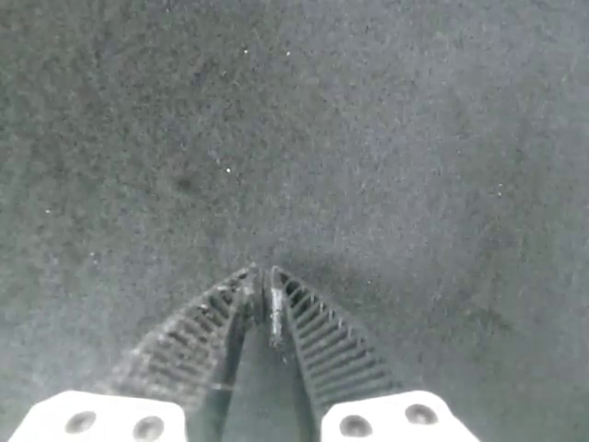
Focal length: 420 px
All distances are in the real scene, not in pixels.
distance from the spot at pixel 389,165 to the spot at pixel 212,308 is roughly 8 cm
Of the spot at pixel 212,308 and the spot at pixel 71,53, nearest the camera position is the spot at pixel 212,308.
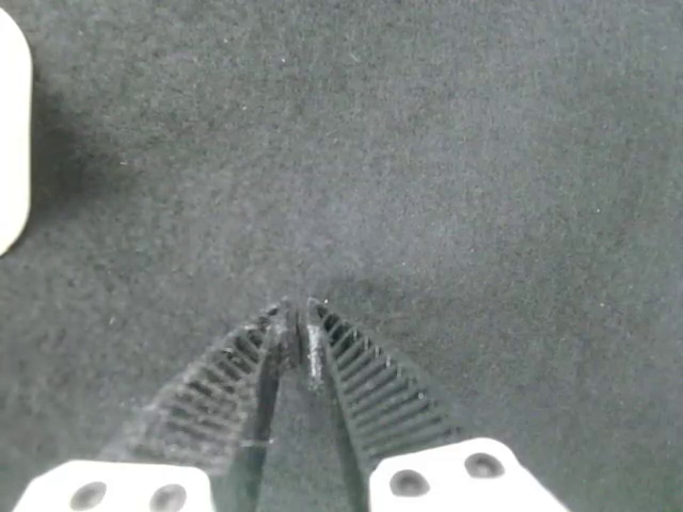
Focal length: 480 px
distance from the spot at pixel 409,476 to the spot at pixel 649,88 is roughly 14 cm
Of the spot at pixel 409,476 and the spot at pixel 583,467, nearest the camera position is the spot at pixel 409,476.
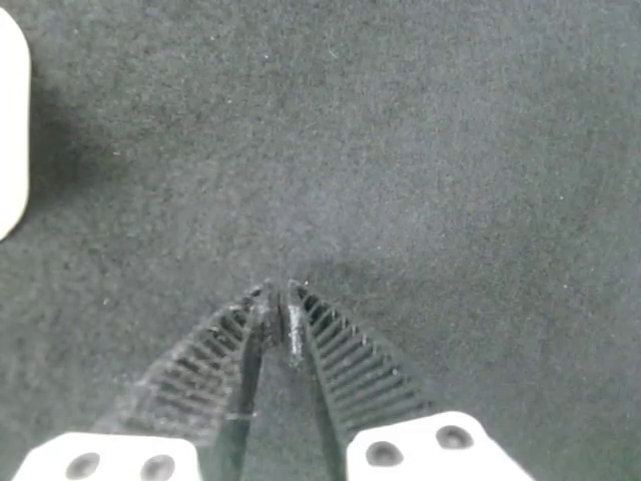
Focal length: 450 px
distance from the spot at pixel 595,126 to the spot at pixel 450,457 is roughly 12 cm
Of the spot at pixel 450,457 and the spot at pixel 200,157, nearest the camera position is the spot at pixel 450,457.
